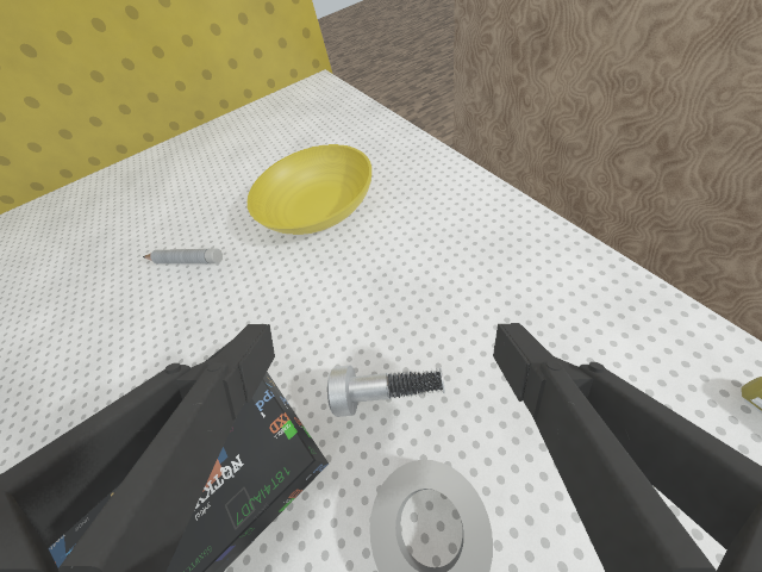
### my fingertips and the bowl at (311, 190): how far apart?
about 0.252 m

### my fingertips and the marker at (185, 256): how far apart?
about 0.258 m

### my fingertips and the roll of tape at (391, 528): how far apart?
about 0.091 m

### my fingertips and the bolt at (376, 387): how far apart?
about 0.050 m

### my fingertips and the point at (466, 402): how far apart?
about 0.082 m

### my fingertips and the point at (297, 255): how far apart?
about 0.177 m

